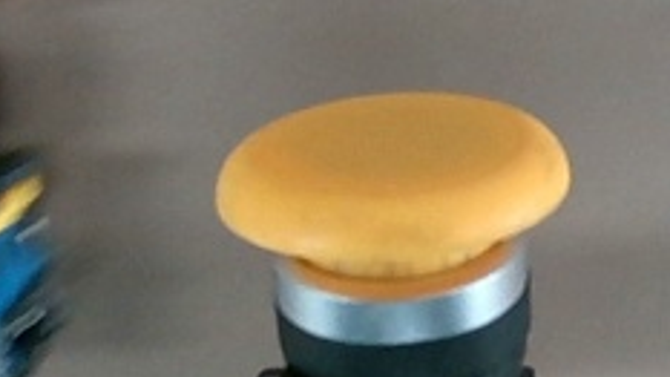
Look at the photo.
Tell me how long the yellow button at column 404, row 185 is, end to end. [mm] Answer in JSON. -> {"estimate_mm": 38}
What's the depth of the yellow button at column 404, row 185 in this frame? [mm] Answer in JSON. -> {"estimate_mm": 119}
